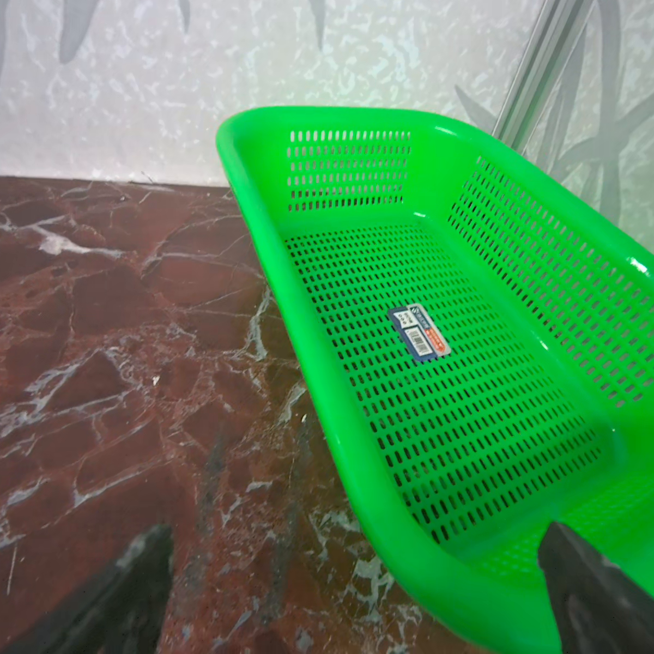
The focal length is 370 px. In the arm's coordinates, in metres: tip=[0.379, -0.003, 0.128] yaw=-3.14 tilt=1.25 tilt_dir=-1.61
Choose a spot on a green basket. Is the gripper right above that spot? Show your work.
Green basket: pixel (604, 410)
Spot straight below the gripper: (317, 624)
Gap right in the image ≈ 0.210 m
Gap up in the image ≈ 0.124 m
Image right, in the arm's axes = (cos(yaw), sin(yaw)) = (cos(-3.14), sin(-3.14)) = (-1.000, -0.002)
Image up, in the arm's axes = (-sin(yaw), cos(yaw)) = (0.002, -1.000)
Move = gap right · image right + gap up · image up = 0.210 · (-1.000, -0.002) + 0.124 · (0.002, -1.000) = (-0.210, -0.124) m
Goal = tip + move = (0.379, -0.003) + (-0.210, -0.124) = (0.169, -0.127) m
Distance to move = √((-0.210)² + (-0.124)²) = 0.244 m
Lined up (within 0.02 m)? 0.244 ≥ 0.02, so no
